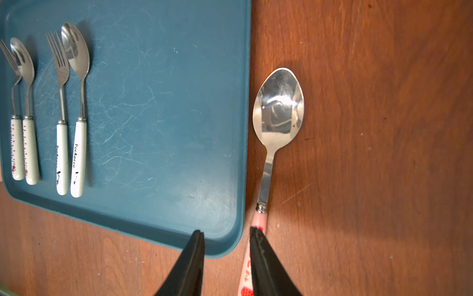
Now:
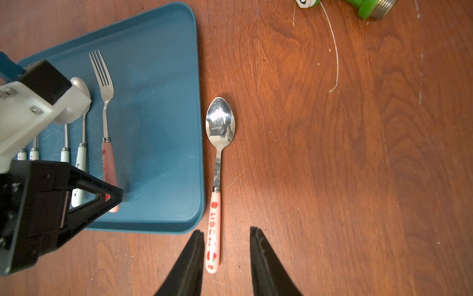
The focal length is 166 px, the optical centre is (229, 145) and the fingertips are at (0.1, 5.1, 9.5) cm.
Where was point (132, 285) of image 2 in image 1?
[143, 292]
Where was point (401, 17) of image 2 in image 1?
out of view
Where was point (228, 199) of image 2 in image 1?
[277, 221]
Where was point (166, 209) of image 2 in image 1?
[187, 218]
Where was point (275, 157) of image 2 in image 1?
[364, 174]
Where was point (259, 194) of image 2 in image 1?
[327, 225]
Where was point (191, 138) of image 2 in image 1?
[228, 127]
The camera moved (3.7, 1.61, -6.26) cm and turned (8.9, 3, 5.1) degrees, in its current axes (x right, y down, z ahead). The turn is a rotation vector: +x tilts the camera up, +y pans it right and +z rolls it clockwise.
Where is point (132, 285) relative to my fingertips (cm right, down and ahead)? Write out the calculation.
Same point in image 1: (143, 292)
Lens distortion: small
With the camera's turn undone = (143, 292) rotated by (-8.9, -3, -5.1) degrees = (132, 362)
Parallax in y = 362 - 285 = 77 px
Pixels from centre = 362 - 145 = 217 px
Depth = (focal length · move down - pixels from centre · move ahead) / parallax = (166 · 1.61 - 217 · (-6.26)) / 77 = (267.26 - (-1358.42)) / 77 = 1625.68 / 77 = 21.1 cm
Right of the camera ≈ -12.3 cm
Down from the camera ≈ 16.6 cm
From the fingertips = (right, down, depth) - fingertips = (-12.3, 16.6, 21.1) - (0.1, 5.1, 9.5) = (-12.4, 11.5, 11.6) cm
Between the fingers? no
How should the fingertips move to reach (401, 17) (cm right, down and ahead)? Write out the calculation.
Same point in image 1: out of view, so can't triangulate
Depth by eye ≈ 15.2 cm
Right of the camera ≈ 15.9 cm
Down from the camera ≈ -11.0 cm
From the fingertips = (right, down, depth) - fingertips = (15.9, -11.0, 15.2) - (0.1, 5.1, 9.5) = (15.8, -16.1, 5.7) cm
Between the fingers? no
